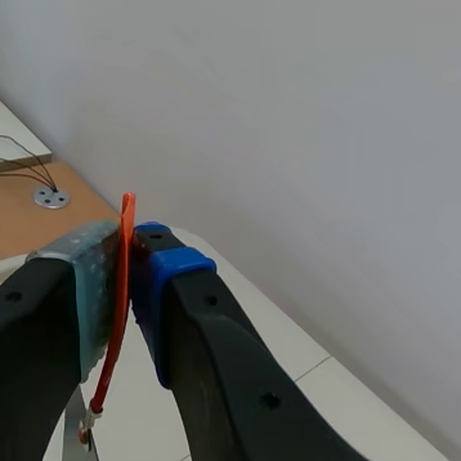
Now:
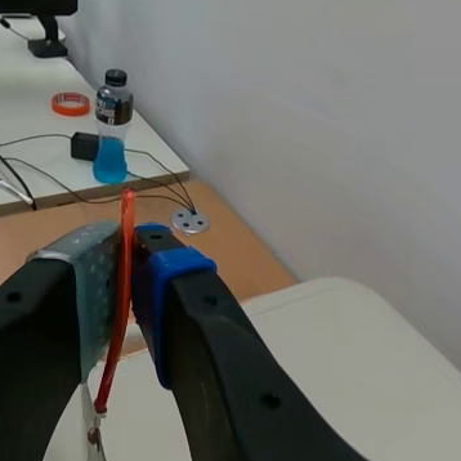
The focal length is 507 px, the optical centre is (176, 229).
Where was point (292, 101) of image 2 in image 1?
[136, 84]
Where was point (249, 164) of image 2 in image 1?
[103, 143]
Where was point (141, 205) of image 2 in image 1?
[3, 184]
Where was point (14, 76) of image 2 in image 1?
out of view
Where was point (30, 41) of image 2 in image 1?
out of view
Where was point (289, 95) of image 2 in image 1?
[132, 80]
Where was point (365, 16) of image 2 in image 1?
[186, 11]
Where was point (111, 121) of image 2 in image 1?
out of view
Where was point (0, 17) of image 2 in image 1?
out of view
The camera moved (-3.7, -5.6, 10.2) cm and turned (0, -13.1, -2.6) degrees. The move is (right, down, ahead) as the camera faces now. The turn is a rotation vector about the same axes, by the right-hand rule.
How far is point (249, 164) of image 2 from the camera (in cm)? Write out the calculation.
In image 1: (103, 143)
Lens distortion: small
Corrected for the turn = (103, 143) rotated by (0, 13.1, 2.6) degrees = (223, 143)
Disparity in x = 223 − 249 = -26 px
Pixels from centre = 223 − 176 = 47 px
Depth = (focal length × move right − pixels from centre × move ahead) ÷ disparity = (507 × (-3.7) − 47 × 10.2) ÷ (-26) = (-1875.9 − 479.4) ÷ (-26) = -2355.3 ÷ (-26) = 90.6 cm
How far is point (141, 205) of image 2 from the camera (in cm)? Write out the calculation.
In image 1: (3, 184)
Lens distortion: small
Corrected for the turn = (3, 184) rotated by (0, 13.1, 2.6) degrees = (127, 181)
Disparity in y = 181 − 205 = -24 px
Pixels from centre = 181 − 229 = -48 px
Depth = (focal length × move down − pixels from centre × move ahead) ÷ disparity = (507 × (-5.6) − (-48) × 10.2) ÷ (-24) = (-2839.2 − (-489.6)) ÷ (-24) = -2349.6 ÷ (-24) = 97.9 cm
